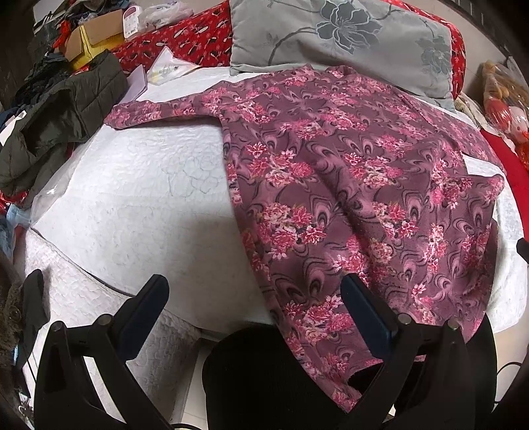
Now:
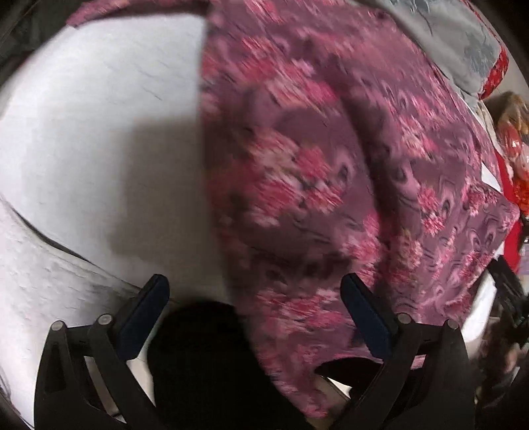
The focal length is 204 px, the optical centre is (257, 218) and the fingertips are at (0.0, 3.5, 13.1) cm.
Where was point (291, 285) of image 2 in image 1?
[305, 296]
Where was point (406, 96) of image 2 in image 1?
[371, 141]
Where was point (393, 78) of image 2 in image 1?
[359, 131]
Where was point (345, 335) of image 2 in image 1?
[361, 337]
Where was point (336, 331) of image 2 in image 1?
[353, 333]
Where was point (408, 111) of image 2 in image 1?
[373, 153]
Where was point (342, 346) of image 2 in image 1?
[365, 350]
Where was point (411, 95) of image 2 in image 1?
[376, 138]
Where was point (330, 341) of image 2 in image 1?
[353, 345]
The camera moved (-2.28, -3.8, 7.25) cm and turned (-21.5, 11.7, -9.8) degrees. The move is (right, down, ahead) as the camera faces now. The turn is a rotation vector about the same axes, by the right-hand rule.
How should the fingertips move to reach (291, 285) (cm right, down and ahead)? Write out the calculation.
Same point in image 1: (305, 296)
Lens distortion: too large to triangulate
Estimated depth ≈ 12.3 cm
Right of the camera ≈ 2.1 cm
Down from the camera ≈ 4.2 cm
Offset = (right, down, depth) − fingertips = (2.1, 4.2, 12.3) − (0.0, 3.5, 13.1) = (2.1, 0.7, -0.8) cm
Between the fingers? maybe
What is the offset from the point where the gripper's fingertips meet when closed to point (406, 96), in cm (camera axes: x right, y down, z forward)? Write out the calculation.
Same point in image 1: (371, 141)
Lens distortion: too large to triangulate
Estimated depth ≈ 14.3 cm
Right of the camera ≈ 15.9 cm
Down from the camera ≈ -13.0 cm
Offset = (right, down, depth) − fingertips = (15.9, -13.0, 14.3) − (0.0, 3.5, 13.1) = (15.9, -16.5, 1.2) cm
Between the fingers? no
